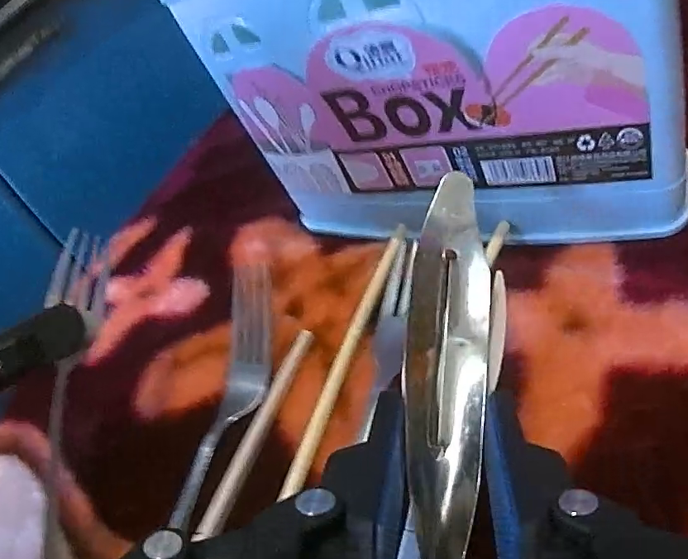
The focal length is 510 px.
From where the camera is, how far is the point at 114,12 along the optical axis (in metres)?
0.523

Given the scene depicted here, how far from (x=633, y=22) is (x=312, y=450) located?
16.5 cm

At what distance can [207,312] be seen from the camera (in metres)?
0.249

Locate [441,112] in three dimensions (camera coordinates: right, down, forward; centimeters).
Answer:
(3.2, -5.7, 16.4)

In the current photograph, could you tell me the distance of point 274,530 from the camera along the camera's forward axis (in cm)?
7.5

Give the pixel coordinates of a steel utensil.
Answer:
[447, 298]

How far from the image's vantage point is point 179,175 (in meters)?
0.399

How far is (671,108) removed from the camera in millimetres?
129

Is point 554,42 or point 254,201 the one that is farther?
point 254,201

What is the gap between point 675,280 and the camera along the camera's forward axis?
14.6cm

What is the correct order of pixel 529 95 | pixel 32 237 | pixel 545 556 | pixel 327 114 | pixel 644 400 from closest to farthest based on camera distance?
pixel 545 556
pixel 644 400
pixel 529 95
pixel 327 114
pixel 32 237

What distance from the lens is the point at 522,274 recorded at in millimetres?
178

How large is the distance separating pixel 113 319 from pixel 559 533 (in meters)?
0.276

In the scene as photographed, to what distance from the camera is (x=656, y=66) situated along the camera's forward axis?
0.120 meters

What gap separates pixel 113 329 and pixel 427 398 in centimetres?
22.1

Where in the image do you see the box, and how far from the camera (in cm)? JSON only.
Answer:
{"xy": [440, 34], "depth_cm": 13.9}

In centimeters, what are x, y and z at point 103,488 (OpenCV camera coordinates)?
(-11.3, 9.2, 19.8)

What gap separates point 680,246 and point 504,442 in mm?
117

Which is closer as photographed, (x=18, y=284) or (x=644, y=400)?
(x=644, y=400)
